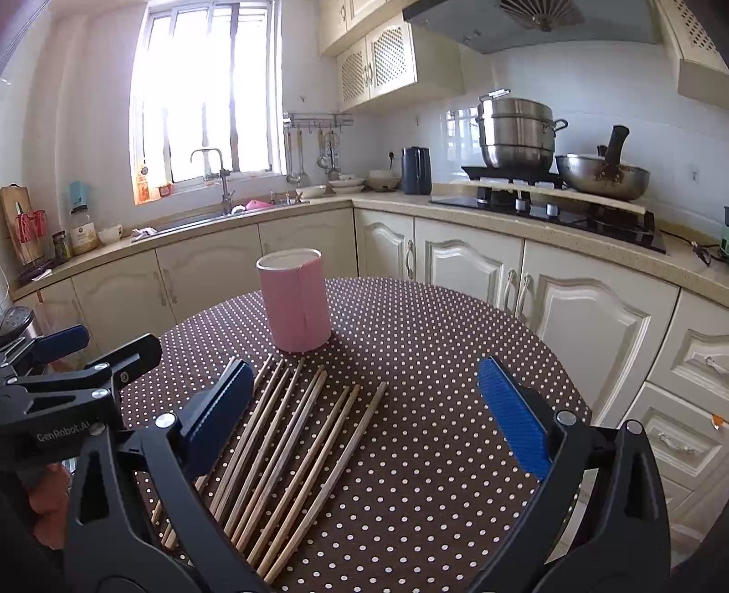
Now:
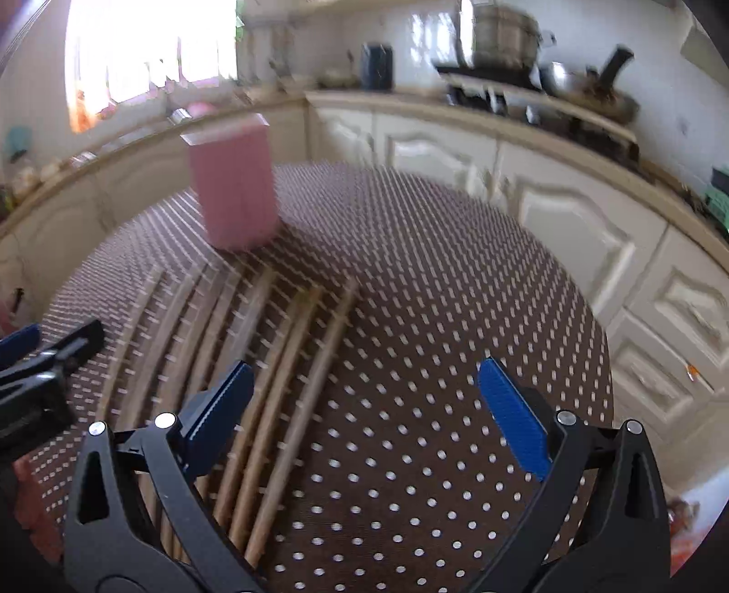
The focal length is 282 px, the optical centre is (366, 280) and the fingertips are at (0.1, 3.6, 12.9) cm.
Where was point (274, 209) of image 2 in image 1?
[327, 324]
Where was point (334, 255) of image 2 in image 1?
[372, 362]
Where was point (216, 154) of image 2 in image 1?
[281, 278]
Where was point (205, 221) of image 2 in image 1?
[270, 325]
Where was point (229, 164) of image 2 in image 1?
[293, 290]
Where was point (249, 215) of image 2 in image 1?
[307, 328]
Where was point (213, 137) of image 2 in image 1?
[279, 264]
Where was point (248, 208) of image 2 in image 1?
[306, 323]
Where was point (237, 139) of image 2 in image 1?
[298, 269]
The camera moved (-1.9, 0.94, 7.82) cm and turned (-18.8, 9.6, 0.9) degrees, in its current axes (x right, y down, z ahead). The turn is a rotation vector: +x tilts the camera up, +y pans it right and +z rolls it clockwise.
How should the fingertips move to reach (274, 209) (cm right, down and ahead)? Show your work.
In image 1: (327, 324)
Lens distortion: too large to triangulate
Depth by eye ≈ 25.2 cm
Right of the camera ≈ -8.7 cm
Down from the camera ≈ -6.8 cm
From the fingertips = (right, down, depth) - fingertips = (-8.7, -6.8, 25.2) - (0.1, 3.6, 12.9) = (-8.8, -10.4, 12.3) cm
Is that point where the fingertips would close? no
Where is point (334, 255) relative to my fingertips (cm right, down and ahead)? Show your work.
In image 1: (372, 362)
Lens distortion: too large to triangulate
Depth by eye ≈ 24.3 cm
Right of the camera = (x - centre x) * depth / focal length = (334 - 366) * 24.3 / 282 = -2.8 cm
Down from the camera = (y - centre y) * depth / focal length = (255 - 280) * 24.3 / 282 = -2.2 cm
From the fingertips = (right, down, depth) - fingertips = (-2.8, -2.2, 24.3) - (0.1, 3.6, 12.9) = (-2.9, -5.8, 11.4) cm
Is that point where the fingertips would close? no
